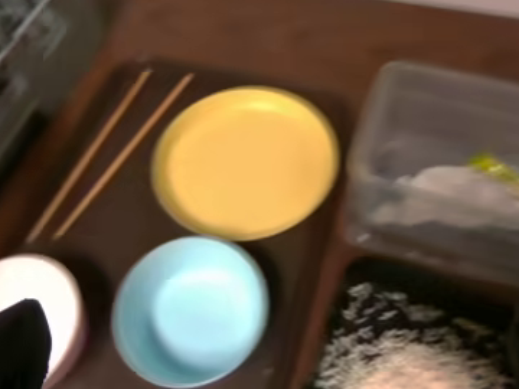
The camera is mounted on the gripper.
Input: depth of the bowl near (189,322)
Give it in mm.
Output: The bowl near (189,322) sits about 405 mm away.
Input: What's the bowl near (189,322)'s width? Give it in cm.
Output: About 12.5 cm.
